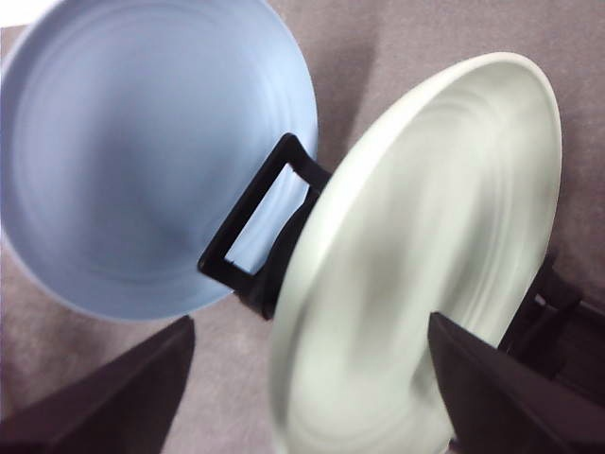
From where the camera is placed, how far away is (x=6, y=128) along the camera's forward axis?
0.189 m

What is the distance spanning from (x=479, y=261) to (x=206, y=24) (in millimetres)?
202

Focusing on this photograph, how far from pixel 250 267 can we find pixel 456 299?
0.456ft

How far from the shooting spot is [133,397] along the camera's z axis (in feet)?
0.292

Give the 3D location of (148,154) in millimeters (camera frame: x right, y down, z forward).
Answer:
(-97, -42, 256)

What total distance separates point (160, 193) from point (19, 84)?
0.097m

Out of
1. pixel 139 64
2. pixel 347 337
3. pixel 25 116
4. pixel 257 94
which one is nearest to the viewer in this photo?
pixel 347 337

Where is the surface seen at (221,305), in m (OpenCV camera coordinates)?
(-0.069, 0.062, 0.332)

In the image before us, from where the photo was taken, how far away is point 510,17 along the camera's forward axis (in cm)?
35.3

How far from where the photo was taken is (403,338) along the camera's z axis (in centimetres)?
21.4

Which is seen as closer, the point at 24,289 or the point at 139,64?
the point at 139,64

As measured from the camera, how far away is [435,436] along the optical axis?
231 millimetres

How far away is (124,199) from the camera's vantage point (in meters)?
0.252

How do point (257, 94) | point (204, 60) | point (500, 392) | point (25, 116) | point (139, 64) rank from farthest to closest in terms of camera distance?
point (257, 94) > point (204, 60) > point (139, 64) > point (25, 116) > point (500, 392)

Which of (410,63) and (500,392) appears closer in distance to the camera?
(500,392)

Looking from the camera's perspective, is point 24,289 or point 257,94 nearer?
point 257,94

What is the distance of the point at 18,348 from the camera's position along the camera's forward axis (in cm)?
37.1

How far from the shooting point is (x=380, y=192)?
15.9 cm

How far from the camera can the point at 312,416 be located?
0.496 ft

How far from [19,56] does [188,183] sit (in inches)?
4.67

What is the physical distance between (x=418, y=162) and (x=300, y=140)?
142mm

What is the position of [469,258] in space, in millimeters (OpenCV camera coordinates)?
(87, 18, 234)

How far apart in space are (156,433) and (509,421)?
7.7 centimetres
